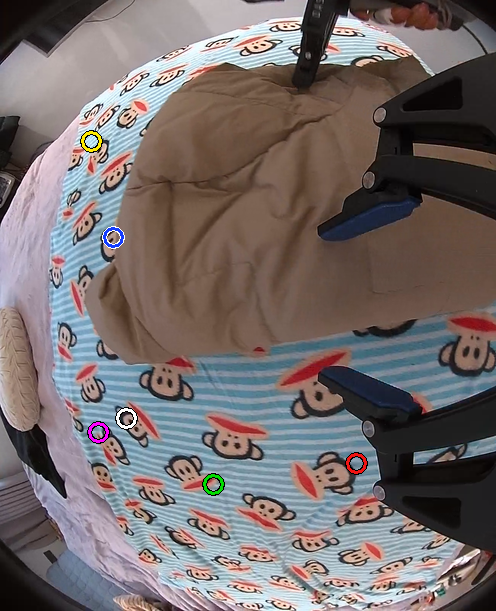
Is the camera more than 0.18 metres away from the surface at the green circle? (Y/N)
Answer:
Y
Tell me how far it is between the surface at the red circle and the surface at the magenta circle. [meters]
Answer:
0.421
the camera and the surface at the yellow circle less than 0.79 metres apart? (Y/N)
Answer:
Y
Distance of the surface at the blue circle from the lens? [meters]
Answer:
0.305
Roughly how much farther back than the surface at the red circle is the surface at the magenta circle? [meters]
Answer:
0.098
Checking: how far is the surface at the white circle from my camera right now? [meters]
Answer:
0.293
